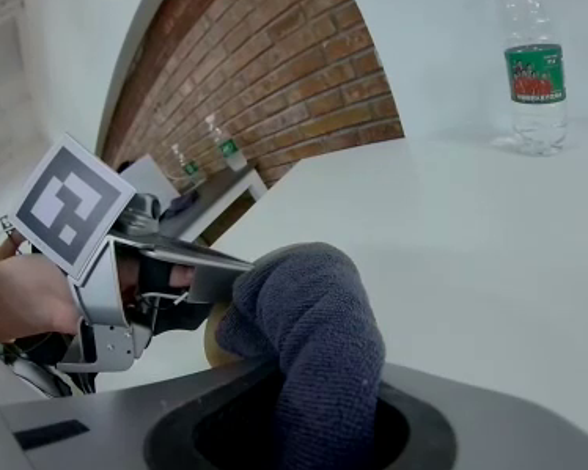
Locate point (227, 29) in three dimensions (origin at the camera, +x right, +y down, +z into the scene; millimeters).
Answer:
(-204, -608, 560)

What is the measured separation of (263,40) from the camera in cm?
54.2

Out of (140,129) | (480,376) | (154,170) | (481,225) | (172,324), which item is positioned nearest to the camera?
(480,376)

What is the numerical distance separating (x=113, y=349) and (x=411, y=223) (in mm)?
278

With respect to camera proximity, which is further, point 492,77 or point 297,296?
point 492,77

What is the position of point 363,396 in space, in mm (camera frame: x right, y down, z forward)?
(21, 50, 63)

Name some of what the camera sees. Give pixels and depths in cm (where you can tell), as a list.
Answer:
- dark blue cloth (315, 359): 7.2 cm
- table (535, 241)

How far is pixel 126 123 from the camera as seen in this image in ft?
4.195

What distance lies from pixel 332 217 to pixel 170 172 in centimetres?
143.9

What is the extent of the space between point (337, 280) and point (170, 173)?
161.4 cm

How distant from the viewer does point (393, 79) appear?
0.320m

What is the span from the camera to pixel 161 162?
4.563ft

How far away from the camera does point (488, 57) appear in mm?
216

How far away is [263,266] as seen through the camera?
4.34 inches

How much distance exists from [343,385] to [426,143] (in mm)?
378

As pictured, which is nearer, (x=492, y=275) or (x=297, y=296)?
(x=297, y=296)

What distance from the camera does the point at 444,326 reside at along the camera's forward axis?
13.6 centimetres

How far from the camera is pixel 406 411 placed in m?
0.056
